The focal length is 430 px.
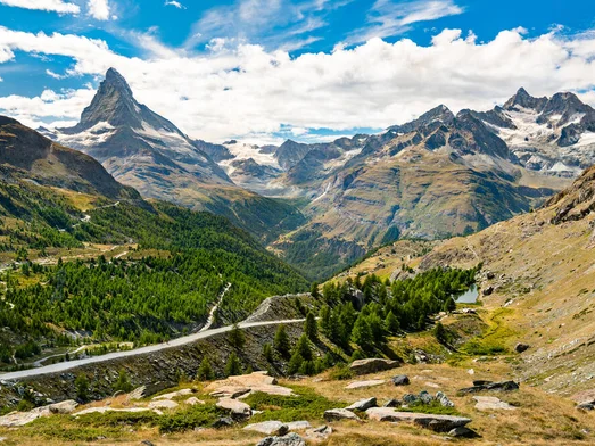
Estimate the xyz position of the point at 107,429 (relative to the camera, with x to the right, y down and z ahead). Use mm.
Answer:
(-16292, 17757, 37243)

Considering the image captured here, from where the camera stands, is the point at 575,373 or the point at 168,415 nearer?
the point at 168,415

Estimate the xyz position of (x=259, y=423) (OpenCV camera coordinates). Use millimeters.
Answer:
(-3246, 17533, 37396)

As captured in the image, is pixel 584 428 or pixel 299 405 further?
pixel 299 405

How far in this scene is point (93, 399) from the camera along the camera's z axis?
68.2m

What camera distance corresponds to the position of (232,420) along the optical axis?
39764 mm

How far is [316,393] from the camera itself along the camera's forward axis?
51.3 meters

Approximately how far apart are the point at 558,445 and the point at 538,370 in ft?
144

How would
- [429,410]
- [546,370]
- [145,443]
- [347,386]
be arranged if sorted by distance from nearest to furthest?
[145,443]
[429,410]
[347,386]
[546,370]

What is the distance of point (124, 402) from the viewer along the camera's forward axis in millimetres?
49607

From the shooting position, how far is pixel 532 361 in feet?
257

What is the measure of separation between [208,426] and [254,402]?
7.87 meters

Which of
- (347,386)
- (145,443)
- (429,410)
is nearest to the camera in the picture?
(145,443)

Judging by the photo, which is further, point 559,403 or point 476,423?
point 559,403

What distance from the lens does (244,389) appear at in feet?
166

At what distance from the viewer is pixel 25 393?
2478 inches

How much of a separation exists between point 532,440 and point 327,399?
20.5m

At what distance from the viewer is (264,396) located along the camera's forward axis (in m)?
47.7

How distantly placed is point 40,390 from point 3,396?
17.2 ft

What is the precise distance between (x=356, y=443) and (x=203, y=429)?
595 inches

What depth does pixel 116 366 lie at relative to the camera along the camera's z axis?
76404mm

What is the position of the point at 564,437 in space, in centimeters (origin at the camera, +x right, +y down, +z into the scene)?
(2162, 1734, 3386)

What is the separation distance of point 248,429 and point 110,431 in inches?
459
